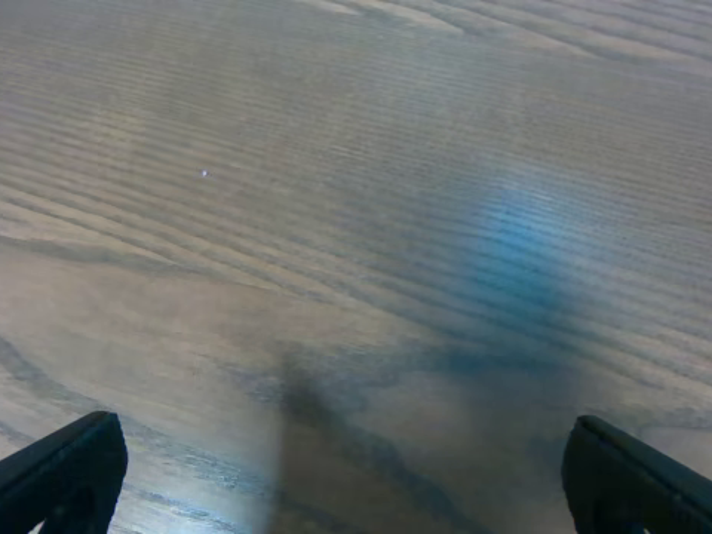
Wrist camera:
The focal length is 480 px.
(1) Could you estimate how far point (577,144) is from the camera?
A: 20.5 inches B: 44.3 inches C: 95.8 inches D: 9.5 inches
Solution: D
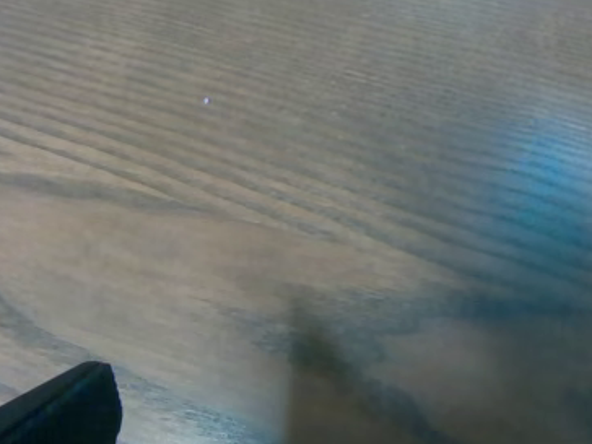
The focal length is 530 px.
(2) Could you estimate how far point (404,152) is from the camera?
A: 13.1 inches B: 8.5 inches C: 20.1 inches
Solution: B
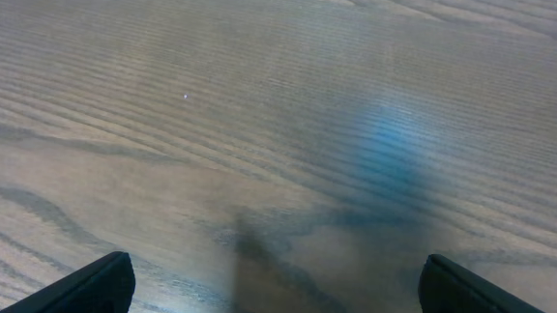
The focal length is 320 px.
(3) Could you estimate how far point (84,113) is from the camera?
A: 17.3 inches B: 9.0 inches C: 2.5 inches D: 4.7 inches
Solution: B
